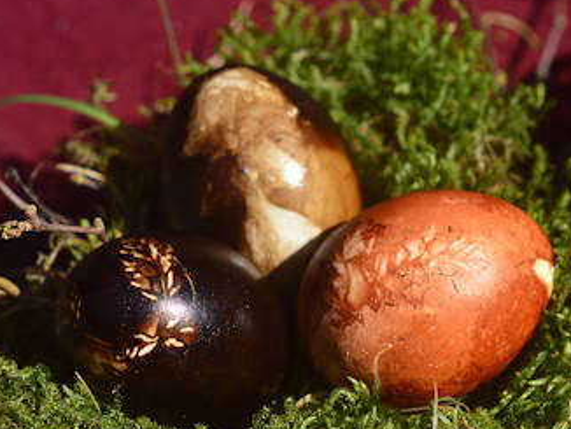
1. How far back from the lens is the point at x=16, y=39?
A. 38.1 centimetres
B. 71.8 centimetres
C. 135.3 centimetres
A
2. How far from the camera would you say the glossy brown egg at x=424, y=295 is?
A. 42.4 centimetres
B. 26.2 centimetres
B
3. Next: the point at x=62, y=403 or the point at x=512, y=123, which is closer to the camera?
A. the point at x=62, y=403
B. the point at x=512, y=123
A
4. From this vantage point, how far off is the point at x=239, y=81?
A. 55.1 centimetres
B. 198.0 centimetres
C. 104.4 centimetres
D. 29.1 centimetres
D
